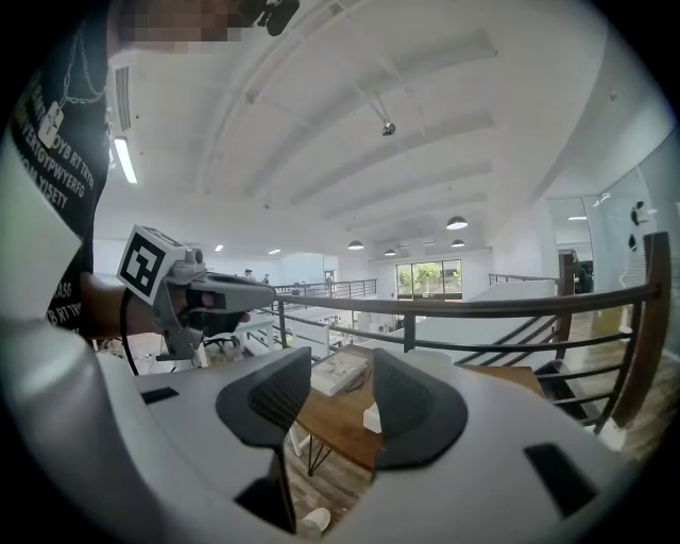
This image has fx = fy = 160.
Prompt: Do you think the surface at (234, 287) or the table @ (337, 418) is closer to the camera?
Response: The surface at (234, 287).

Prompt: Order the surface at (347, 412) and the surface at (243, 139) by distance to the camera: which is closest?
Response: The surface at (347, 412).

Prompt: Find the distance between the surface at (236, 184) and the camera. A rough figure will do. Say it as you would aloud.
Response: Three hundred forty-eight centimetres.

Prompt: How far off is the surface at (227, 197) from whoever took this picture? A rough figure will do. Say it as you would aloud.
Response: Three hundred eighty-eight centimetres.

